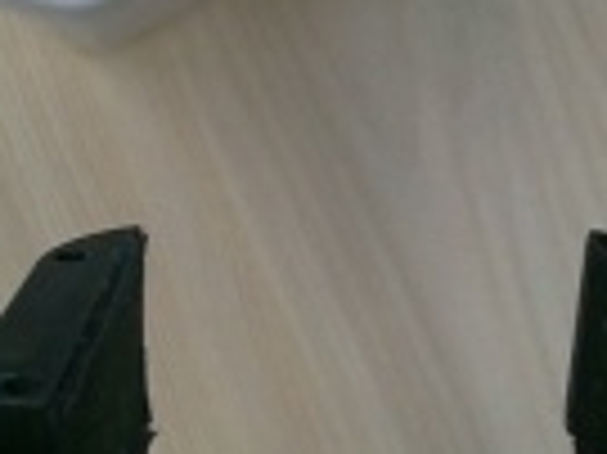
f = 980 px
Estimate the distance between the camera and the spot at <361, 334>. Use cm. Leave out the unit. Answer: 27.9
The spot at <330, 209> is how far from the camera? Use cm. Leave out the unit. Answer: 27.5
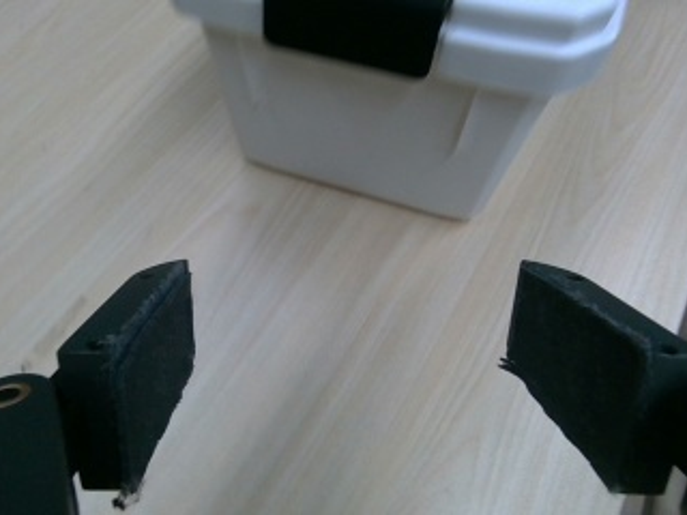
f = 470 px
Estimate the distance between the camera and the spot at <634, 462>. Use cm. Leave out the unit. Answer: 7.3
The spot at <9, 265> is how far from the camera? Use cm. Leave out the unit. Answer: 27.0
